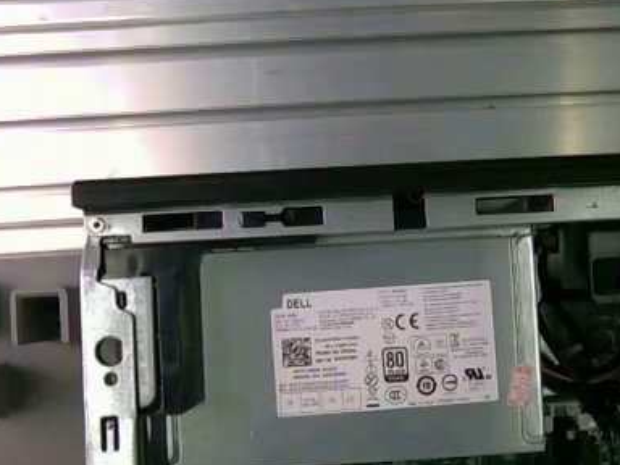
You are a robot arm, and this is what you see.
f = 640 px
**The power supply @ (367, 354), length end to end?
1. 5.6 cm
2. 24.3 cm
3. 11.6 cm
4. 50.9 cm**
3

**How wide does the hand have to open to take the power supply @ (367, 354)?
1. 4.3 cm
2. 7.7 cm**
2

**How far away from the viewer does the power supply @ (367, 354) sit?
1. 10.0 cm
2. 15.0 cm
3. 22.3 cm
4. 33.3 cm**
3

